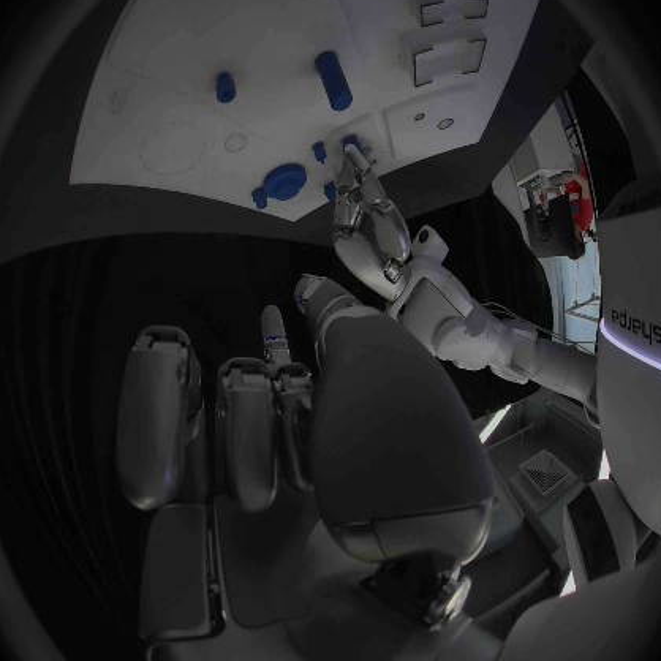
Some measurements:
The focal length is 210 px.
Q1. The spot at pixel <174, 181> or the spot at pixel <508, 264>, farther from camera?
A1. the spot at pixel <508, 264>

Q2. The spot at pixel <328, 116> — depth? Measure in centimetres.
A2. 18.8 cm

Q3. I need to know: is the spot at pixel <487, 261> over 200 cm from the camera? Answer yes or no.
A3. no

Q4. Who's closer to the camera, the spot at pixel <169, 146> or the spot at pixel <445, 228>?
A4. the spot at pixel <169, 146>

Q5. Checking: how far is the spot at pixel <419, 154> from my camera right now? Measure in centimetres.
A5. 30.1 cm

